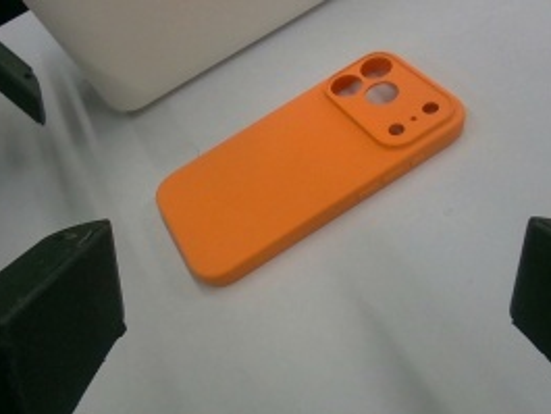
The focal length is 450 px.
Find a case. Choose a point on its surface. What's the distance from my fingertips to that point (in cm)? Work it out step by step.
Where the fingertips would meet: pixel (319, 275), depth ≈ 11.2 cm
Case: pixel (312, 161), depth ≈ 22.1 cm
Forward = object depth − fingertip depth = 22.1 − 11.2 = 10.9 cm
Right of the fingertips ≈ 0.5 cm
Down from the fingertips ≈ -5.0 cm
Total distance = √(forward² + right² + down²) = √(10.9² + 0.5² + (-5.0)²) = 12.0 cm
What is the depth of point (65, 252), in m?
0.08
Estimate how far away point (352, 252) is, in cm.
20.2
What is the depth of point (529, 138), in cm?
21.0
